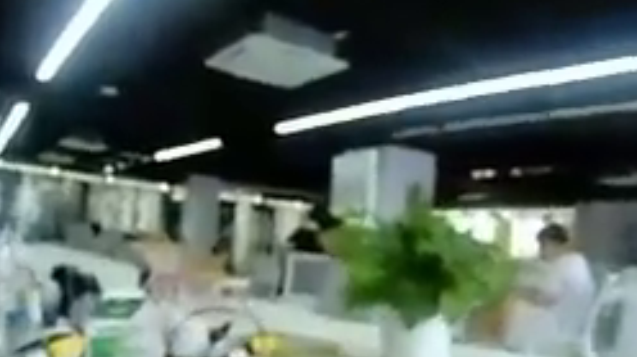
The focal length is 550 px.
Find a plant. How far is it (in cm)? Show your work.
Pixel: (414, 265)
Opposite edges: (347, 284), (494, 246)
Span in pixels = sqrt((494 - 347)^2 + (284 - 246)^2) = 152 px
True span ≈ 28.8 cm
Depth = focal length * true span / span in pixels = 550 * 28.8 / 152 = 104.2 cm
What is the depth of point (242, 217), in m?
5.335
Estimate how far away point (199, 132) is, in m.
5.646
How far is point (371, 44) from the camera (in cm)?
427.8
